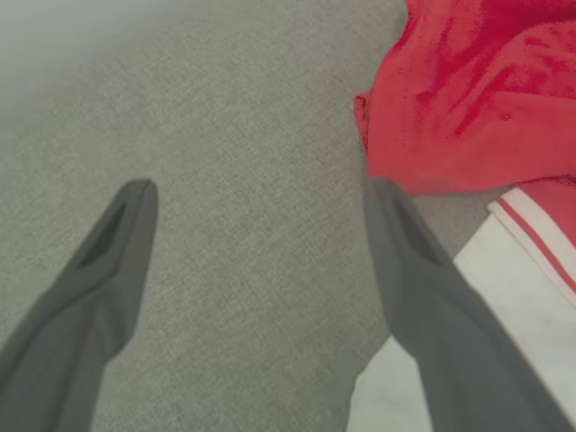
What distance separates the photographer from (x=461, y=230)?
0.256m

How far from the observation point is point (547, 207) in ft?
0.798

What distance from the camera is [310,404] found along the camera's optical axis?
0.232 m

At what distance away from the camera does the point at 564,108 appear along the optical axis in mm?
245

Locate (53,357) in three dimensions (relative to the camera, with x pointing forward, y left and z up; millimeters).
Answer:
(68, 30, -18)

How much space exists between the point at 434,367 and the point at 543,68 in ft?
0.776

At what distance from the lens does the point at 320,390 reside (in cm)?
23.4

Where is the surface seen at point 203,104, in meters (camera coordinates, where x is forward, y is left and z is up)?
(0.314, 0.052, 0.068)

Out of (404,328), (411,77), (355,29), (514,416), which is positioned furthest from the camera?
(355,29)

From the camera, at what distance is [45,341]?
6.9cm

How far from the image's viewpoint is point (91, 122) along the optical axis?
32.5cm

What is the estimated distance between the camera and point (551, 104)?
0.247 m

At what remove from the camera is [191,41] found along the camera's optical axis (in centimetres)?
34.8

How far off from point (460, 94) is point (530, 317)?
112mm

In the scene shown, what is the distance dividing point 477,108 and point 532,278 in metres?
0.085

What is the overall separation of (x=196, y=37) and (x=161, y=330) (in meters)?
0.200

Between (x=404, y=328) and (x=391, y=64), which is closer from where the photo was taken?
(x=404, y=328)

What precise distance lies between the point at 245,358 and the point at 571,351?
0.443 feet

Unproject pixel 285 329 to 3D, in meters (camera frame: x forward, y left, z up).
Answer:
(0.246, 0.002, -0.051)

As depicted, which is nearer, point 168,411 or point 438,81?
point 168,411

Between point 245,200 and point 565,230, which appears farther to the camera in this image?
point 245,200

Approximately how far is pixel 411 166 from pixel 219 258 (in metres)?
0.104

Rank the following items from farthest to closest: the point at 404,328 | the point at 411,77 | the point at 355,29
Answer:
the point at 355,29 → the point at 411,77 → the point at 404,328
